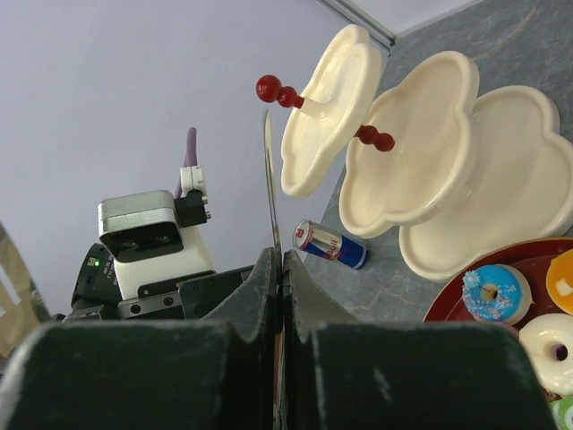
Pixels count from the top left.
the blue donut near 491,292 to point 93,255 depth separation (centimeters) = 9.3
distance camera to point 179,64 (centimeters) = 72.1
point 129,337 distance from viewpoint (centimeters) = 3.3
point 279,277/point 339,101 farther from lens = point 339,101
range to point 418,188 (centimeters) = 38.0
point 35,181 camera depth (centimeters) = 66.7
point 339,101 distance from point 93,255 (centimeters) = 28.0
